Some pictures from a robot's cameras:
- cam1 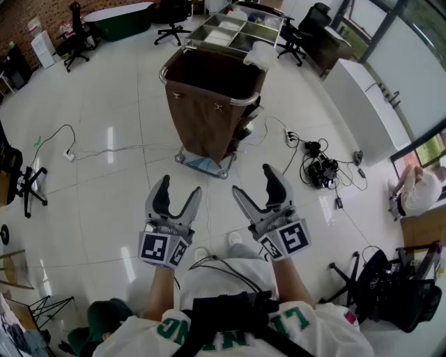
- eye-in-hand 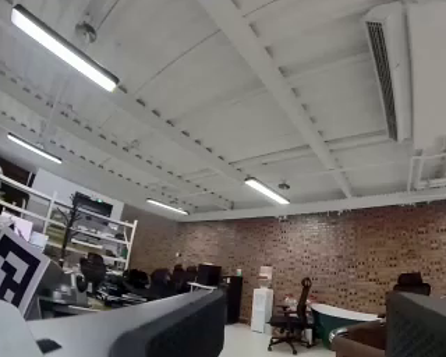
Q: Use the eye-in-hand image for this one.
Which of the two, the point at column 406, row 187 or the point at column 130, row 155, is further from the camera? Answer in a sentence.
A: Given the point at column 406, row 187 and the point at column 130, row 155, the farther one from the lens is the point at column 130, row 155.
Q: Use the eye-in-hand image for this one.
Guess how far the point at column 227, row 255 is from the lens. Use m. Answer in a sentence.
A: The distance between the lens and the point at column 227, row 255 is 5.3 metres.
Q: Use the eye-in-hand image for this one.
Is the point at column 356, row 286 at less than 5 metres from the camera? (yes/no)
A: Yes.
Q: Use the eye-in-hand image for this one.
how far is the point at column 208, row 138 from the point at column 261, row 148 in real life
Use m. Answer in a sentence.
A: A string stretched from the point at column 261, row 148 to the point at column 208, row 138 would measure 0.8 metres.
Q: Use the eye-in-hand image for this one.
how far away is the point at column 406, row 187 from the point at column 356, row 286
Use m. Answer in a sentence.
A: The vector from the point at column 356, row 286 to the point at column 406, row 187 has a length of 2.2 metres.
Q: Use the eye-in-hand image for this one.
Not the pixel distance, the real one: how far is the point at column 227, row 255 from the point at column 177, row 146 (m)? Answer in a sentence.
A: As the crow flies, the point at column 227, row 255 to the point at column 177, row 146 is 3.1 metres.
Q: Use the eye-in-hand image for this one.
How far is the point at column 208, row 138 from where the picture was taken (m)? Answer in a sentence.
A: By my estimate, the point at column 208, row 138 is 3.2 metres from the camera.
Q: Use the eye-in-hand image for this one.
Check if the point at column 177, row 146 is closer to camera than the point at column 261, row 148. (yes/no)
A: No.
